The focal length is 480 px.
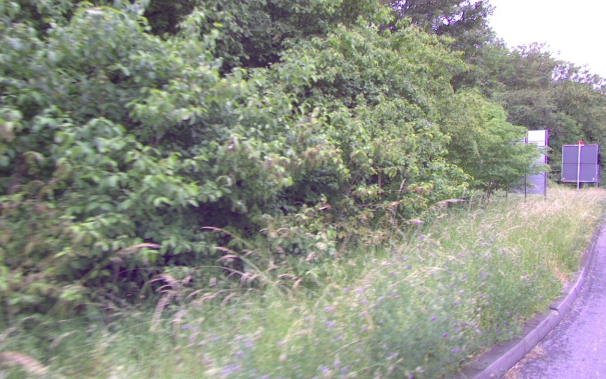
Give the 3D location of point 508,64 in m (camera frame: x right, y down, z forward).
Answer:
(23.90, -14.28, 60.47)

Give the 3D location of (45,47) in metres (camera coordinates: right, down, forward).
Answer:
(-1.91, -1.02, 3.30)

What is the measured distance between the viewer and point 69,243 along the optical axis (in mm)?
3580

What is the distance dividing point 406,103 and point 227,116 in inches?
159

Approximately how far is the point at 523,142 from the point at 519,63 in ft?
148

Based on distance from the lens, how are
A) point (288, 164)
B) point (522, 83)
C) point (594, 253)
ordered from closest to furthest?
1. point (288, 164)
2. point (594, 253)
3. point (522, 83)

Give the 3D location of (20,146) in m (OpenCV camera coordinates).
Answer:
(-2.34, -0.34, 3.68)

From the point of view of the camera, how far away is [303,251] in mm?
7557

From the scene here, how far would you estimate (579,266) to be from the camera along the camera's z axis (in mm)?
8371

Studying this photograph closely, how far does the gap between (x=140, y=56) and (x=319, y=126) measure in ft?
9.40

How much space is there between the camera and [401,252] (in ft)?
25.5

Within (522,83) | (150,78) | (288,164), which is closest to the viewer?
(150,78)

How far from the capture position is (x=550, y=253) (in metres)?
7.18

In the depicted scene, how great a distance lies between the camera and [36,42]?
3.25m

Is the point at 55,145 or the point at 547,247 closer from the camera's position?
the point at 55,145

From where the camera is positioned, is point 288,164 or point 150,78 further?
point 288,164

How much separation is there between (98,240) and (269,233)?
1694 mm

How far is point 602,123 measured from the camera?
61208 millimetres

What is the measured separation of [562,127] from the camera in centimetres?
5252

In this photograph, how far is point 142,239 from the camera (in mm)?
4143

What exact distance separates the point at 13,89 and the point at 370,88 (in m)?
5.06

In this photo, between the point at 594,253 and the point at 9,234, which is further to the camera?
the point at 594,253

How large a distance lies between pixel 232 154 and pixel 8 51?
6.29ft
